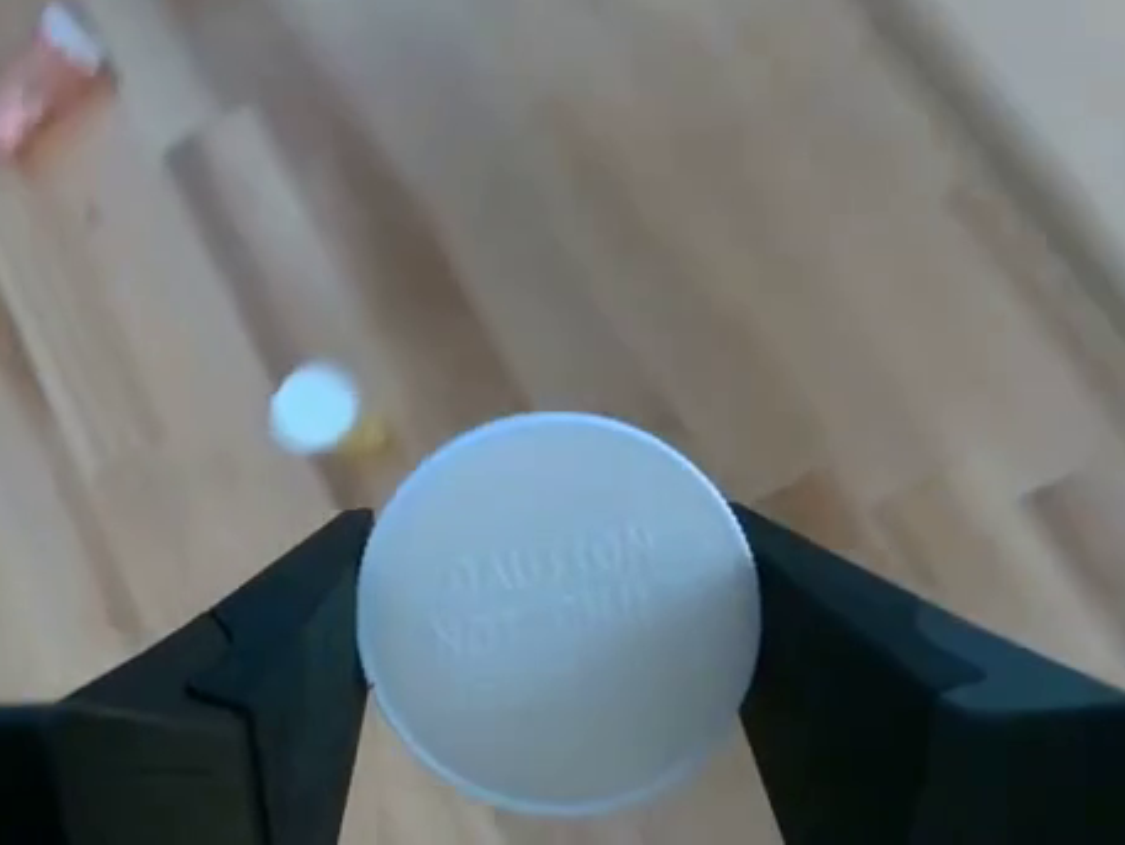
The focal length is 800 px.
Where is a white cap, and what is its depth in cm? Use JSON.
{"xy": [562, 607], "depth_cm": 8.9}
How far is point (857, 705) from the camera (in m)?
0.069
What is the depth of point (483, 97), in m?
0.331
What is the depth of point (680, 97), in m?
0.322
